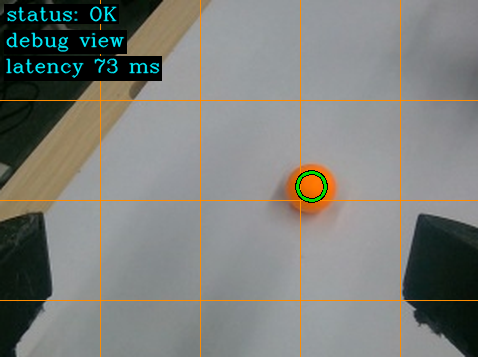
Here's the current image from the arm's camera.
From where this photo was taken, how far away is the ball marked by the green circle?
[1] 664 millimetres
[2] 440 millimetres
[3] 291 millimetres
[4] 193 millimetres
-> [3]
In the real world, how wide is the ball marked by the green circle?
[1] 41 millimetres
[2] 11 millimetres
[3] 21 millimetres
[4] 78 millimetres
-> [1]
